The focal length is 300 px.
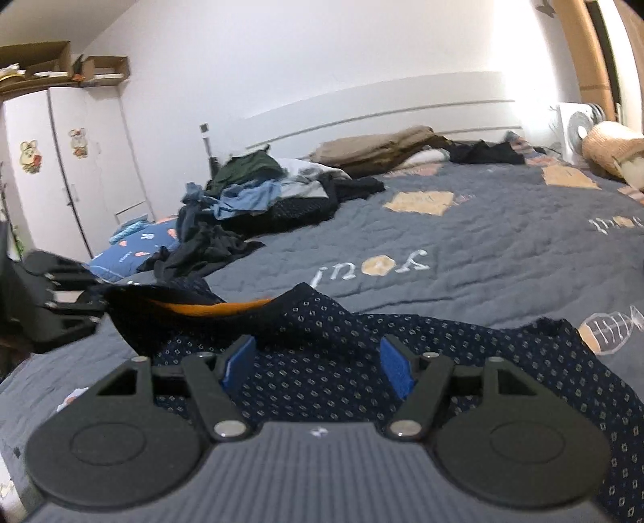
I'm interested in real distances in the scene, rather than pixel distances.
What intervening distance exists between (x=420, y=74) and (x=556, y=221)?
4.551 ft

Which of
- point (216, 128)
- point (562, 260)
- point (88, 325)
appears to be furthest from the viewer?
point (216, 128)

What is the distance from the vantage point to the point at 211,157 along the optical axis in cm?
197.1

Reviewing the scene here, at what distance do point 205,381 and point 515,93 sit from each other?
1.968 meters

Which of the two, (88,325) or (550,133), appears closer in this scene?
(88,325)

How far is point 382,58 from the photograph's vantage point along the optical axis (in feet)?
4.591

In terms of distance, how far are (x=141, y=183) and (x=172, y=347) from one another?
2.556 m

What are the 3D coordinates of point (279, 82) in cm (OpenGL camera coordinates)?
(-24.4, 119.0, -162.5)

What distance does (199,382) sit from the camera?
76mm

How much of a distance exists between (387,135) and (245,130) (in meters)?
0.976

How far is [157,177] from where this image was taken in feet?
7.212

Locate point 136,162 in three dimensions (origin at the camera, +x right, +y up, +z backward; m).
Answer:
(-1.595, 0.948, -2.175)

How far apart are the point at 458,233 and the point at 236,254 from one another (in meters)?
0.496

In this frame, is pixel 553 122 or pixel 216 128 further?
pixel 216 128

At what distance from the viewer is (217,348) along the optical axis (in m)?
0.270

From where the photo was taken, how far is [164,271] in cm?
64.4

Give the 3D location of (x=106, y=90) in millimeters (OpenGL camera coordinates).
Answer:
(-1826, 1556, -1762)

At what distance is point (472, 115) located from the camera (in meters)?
1.374

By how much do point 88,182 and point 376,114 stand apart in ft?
6.796

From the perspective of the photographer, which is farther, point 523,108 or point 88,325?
point 523,108

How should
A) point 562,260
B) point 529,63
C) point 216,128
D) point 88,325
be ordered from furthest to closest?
point 216,128 → point 529,63 → point 562,260 → point 88,325

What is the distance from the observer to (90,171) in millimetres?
1704

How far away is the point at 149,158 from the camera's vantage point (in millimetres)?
2136
